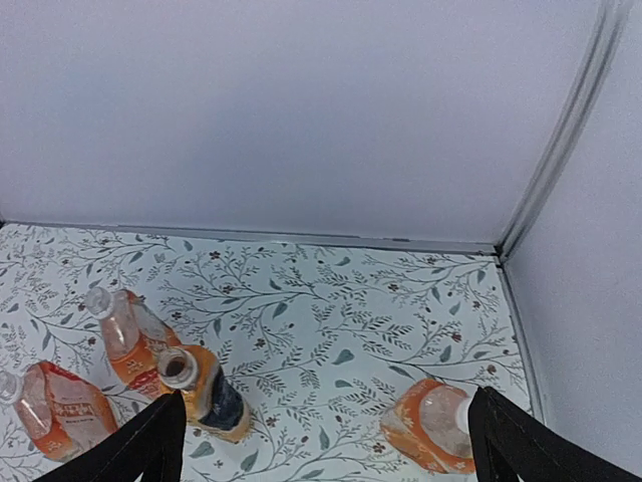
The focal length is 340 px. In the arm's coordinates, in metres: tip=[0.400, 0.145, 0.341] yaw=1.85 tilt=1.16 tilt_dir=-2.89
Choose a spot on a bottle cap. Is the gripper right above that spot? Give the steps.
Bottle cap: at (98, 300)
Where the gripper would land: (314, 469)
Gap right in the picture ≈ -0.206 m
Gap up in the picture ≈ 0.117 m
Picture right, in the arm's axes = (cos(yaw), sin(yaw)) = (cos(1.85), sin(1.85)) = (-0.276, 0.961)
Picture up, in the arm's axes = (-sin(yaw), cos(yaw)) = (-0.961, -0.276)
Move = gap right × picture right + gap up × picture up = -0.206 × (-0.276, 0.961) + 0.117 × (-0.961, -0.276) = (-0.056, -0.230) m
Goal = tip + move = (0.400, 0.145) + (-0.056, -0.230) = (0.344, -0.085) m
Length of the move = √((-0.056)² + (-0.230)²) = 0.237 m
Lined up (within 0.02 m)? 0.237 ≥ 0.02, so no
